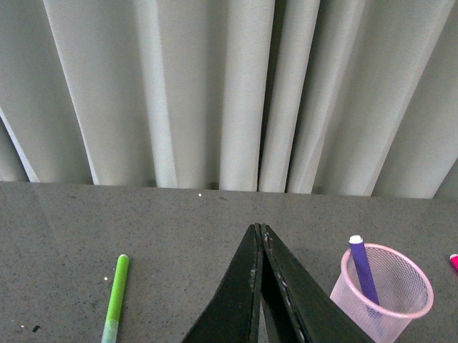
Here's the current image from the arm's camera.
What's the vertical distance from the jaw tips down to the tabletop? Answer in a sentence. To bring its tips level with the tabletop, the hand must descend 266 mm.
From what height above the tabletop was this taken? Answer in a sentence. The camera is 338 mm above the tabletop.
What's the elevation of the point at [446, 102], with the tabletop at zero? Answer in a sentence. The point at [446, 102] is 204 mm above the tabletop.
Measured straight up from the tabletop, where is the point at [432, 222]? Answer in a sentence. Relative to the tabletop, the height of the point at [432, 222] is 0 mm.
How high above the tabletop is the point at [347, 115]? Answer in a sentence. The point at [347, 115] is 160 mm above the tabletop.
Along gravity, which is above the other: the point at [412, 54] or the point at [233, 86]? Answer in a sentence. Of the point at [412, 54] and the point at [233, 86], the point at [412, 54] is higher.
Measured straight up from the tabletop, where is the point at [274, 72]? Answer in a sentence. The point at [274, 72] is 236 mm above the tabletop.
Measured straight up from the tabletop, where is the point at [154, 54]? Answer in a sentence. Measured up from the tabletop, the point at [154, 54] is at 257 mm.
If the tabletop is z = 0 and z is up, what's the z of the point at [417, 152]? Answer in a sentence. Measured up from the tabletop, the point at [417, 152] is at 100 mm.
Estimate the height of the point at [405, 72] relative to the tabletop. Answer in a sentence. Measured up from the tabletop, the point at [405, 72] is at 254 mm.
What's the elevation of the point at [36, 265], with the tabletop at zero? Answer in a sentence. Relative to the tabletop, the height of the point at [36, 265] is 0 mm.
